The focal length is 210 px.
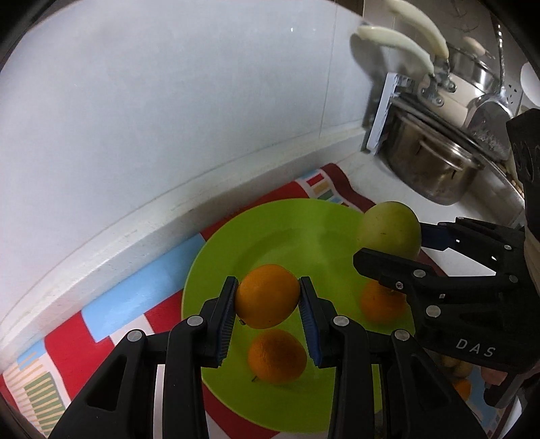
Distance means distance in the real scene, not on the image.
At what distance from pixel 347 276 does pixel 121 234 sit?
21.2 centimetres

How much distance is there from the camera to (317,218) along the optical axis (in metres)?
0.21

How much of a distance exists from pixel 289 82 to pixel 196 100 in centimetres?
10.0

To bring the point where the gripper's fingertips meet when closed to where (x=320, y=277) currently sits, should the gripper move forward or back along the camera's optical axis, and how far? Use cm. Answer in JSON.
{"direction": "forward", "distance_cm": 5.3}

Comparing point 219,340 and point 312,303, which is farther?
point 312,303

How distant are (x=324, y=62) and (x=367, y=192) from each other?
0.19 meters

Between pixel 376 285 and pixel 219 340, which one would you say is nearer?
pixel 219 340

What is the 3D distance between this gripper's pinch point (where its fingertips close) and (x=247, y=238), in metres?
0.07

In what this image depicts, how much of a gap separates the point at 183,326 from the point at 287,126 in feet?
0.72

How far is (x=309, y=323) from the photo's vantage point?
3.30 inches

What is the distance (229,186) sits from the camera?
0.659ft

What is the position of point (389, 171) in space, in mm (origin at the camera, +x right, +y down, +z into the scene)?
(220, -104, 316)

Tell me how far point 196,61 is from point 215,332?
0.550 ft

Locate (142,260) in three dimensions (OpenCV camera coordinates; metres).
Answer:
(-0.119, 0.030, 0.170)

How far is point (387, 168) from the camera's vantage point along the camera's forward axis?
0.32 metres

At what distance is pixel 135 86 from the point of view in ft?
0.30

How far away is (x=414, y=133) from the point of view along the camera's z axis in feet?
0.76

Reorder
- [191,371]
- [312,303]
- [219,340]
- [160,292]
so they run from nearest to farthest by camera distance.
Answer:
1. [191,371]
2. [219,340]
3. [312,303]
4. [160,292]

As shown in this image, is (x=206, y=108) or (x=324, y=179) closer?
(x=206, y=108)

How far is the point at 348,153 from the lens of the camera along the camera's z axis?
31.6 cm

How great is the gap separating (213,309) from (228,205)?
13.8cm

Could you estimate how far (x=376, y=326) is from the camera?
15.0cm

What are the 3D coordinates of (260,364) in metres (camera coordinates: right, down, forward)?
(-0.004, 0.084, 0.110)

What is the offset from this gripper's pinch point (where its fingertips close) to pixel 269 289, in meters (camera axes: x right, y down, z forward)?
(0.001, -0.006, -0.033)

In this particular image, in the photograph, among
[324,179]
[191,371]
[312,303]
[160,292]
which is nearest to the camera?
[191,371]

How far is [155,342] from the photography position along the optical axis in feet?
0.21

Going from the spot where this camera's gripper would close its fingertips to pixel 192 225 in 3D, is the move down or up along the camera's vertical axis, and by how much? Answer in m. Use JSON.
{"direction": "up", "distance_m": 0.038}
